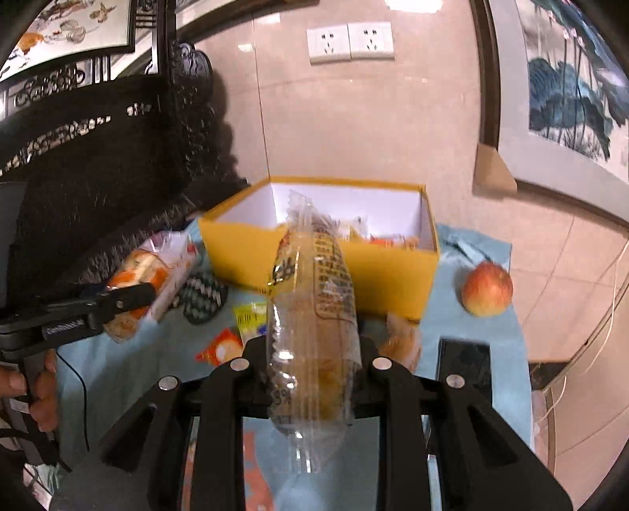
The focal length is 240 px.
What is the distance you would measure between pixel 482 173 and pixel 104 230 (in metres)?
0.754

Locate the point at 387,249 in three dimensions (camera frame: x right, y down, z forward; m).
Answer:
(0.074, -0.006, 0.241)

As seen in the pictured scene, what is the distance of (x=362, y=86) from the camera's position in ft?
1.276

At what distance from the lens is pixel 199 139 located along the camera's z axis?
1.568ft

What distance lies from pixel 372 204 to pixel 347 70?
11.13 inches

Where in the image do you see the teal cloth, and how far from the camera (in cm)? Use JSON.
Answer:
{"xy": [128, 366], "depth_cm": 24.7}

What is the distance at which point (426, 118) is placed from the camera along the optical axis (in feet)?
1.259

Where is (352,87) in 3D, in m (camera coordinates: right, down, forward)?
(0.077, -0.334, 0.395)

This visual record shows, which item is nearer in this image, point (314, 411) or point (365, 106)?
point (314, 411)

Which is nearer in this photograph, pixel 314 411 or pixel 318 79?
pixel 314 411

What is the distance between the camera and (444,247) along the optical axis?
436mm

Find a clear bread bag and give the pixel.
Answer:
[312,314]

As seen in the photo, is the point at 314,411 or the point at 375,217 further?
the point at 375,217

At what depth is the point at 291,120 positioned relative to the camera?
476 millimetres

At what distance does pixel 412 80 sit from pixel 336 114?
0.174 m

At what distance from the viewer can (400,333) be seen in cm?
24.9

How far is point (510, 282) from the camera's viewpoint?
25.5cm

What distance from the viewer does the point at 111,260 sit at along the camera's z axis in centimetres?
35.4

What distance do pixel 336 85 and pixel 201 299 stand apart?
0.476 metres
